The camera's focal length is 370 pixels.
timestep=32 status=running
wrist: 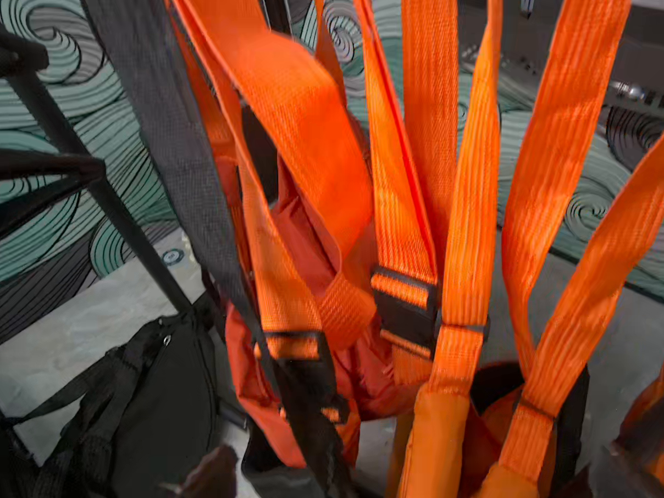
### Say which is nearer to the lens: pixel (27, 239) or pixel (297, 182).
pixel (297, 182)

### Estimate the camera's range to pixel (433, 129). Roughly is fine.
about 16 cm

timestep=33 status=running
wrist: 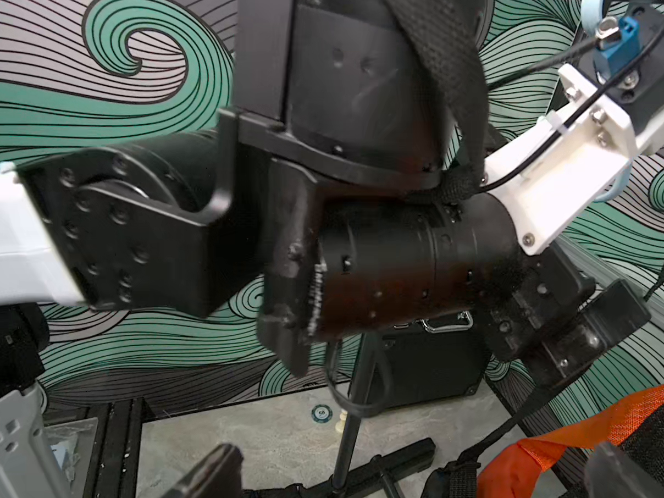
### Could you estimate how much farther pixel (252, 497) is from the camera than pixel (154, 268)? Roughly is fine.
about 42 cm

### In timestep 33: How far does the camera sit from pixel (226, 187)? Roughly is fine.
about 14 cm

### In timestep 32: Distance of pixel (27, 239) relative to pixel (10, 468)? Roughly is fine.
about 33 cm

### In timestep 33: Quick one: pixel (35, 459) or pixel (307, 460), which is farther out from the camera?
pixel (307, 460)

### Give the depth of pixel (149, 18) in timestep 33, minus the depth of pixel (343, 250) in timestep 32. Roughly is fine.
31 cm

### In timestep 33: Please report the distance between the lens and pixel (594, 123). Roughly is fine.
about 15 cm

